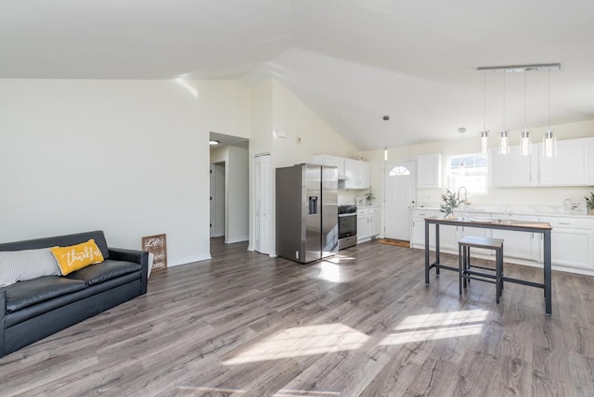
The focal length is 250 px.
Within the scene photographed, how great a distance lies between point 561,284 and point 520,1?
3813 millimetres

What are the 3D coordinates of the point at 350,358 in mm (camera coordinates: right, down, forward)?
(437, 1304, 2072)

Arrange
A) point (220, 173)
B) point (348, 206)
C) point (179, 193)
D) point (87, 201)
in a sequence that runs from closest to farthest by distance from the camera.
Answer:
1. point (87, 201)
2. point (179, 193)
3. point (348, 206)
4. point (220, 173)

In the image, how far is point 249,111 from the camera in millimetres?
5752

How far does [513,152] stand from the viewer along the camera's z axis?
4.90m

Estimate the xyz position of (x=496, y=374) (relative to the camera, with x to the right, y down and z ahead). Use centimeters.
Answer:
(148, 130, 187)

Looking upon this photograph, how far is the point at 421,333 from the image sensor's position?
2.41m

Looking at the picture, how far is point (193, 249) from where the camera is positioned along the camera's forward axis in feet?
16.0

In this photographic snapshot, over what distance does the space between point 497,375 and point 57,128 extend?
5478 millimetres

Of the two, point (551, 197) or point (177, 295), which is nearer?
point (177, 295)

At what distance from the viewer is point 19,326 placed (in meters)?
2.20

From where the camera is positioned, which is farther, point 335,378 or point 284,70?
point 284,70

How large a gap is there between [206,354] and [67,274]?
2.03 m

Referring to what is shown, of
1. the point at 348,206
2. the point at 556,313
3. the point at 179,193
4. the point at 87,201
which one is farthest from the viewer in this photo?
the point at 348,206

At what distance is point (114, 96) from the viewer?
393 cm

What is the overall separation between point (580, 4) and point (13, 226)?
6327mm

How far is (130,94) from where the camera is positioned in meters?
4.09

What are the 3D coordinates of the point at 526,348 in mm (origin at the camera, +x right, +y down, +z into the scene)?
(1972, 1289, 2167)

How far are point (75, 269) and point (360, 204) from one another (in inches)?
240

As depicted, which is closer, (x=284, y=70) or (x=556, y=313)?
(x=556, y=313)

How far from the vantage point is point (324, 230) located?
5157 mm

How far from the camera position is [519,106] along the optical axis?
14.4 ft

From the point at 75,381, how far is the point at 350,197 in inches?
251
